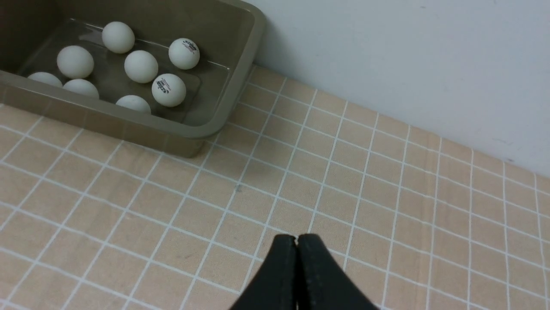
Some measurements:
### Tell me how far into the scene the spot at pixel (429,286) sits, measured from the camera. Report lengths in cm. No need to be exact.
Around 43 cm.

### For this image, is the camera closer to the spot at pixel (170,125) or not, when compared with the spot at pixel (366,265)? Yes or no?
yes

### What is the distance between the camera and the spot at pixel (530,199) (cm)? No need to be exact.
Somewhere near 53 cm.

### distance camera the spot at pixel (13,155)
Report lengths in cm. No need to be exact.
Roughly 42 cm.

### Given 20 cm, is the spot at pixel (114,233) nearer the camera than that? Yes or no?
no

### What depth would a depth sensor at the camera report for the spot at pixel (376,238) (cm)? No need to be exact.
I'd estimate 45 cm.

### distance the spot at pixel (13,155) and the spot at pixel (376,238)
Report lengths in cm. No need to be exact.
Roughly 41 cm.

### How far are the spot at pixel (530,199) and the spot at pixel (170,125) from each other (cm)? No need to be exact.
Estimated: 48 cm.

